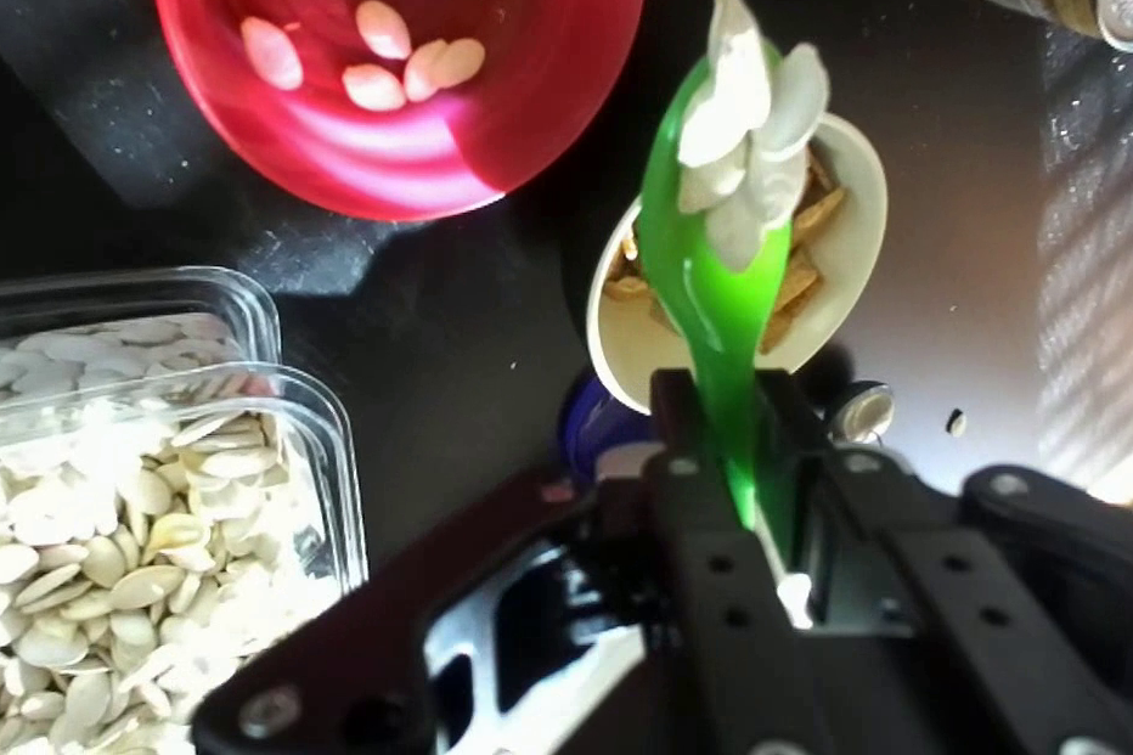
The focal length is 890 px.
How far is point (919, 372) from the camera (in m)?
0.49
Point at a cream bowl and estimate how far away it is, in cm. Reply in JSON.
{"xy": [858, 258], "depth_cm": 31.1}
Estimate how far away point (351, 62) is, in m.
0.26
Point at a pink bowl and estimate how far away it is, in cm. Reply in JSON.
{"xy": [367, 178], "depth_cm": 24.6}
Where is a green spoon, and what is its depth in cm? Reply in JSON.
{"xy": [714, 305], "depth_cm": 15.4}
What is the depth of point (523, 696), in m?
0.11
